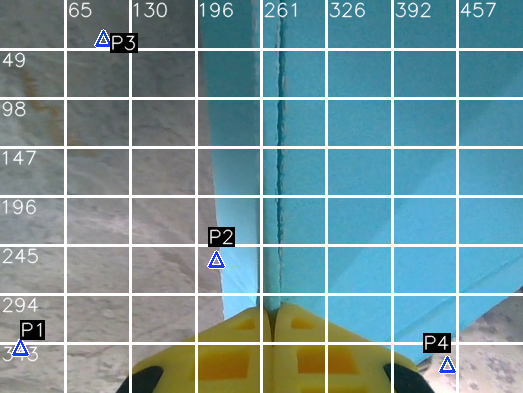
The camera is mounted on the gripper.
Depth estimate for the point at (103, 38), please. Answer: 10.8 centimetres or so.
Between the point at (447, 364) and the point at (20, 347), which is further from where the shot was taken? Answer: That would be the point at (447, 364).
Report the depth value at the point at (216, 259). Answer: It's 18.7 centimetres away.
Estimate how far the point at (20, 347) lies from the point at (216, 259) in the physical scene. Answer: ~9.0 centimetres
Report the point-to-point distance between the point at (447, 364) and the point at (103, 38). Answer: 83.3 centimetres
